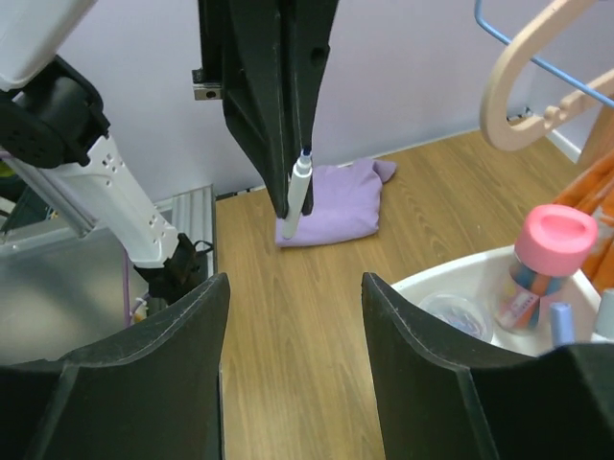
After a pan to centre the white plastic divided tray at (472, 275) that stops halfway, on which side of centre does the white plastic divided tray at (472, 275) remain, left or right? right
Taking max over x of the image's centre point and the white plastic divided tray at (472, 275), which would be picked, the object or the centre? the object
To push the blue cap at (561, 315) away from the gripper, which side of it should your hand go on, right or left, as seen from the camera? left
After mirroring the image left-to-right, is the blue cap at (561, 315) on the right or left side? left
